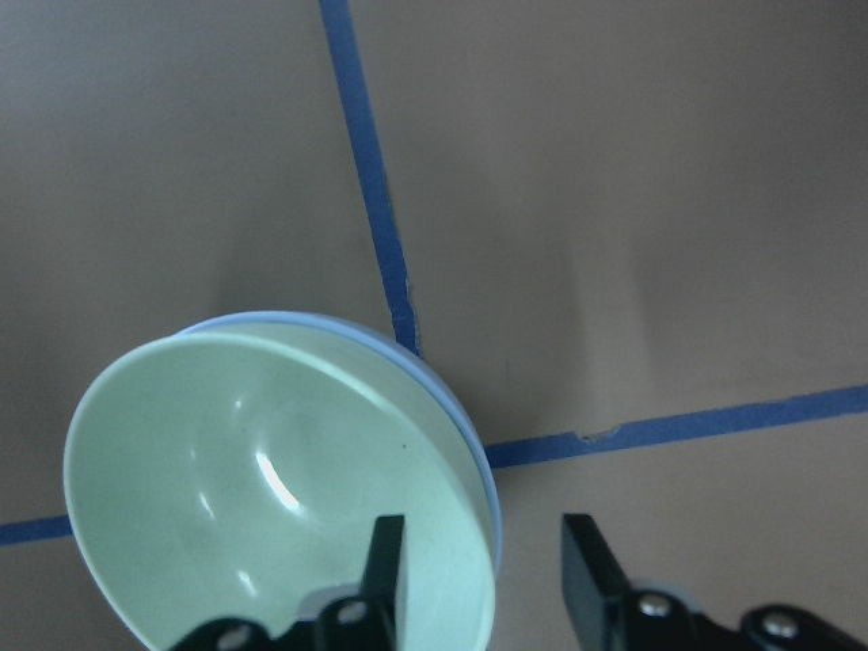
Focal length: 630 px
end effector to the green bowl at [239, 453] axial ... 7.7 cm
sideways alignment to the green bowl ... Left by 8.6 cm
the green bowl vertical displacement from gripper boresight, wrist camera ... Up by 0.1 cm
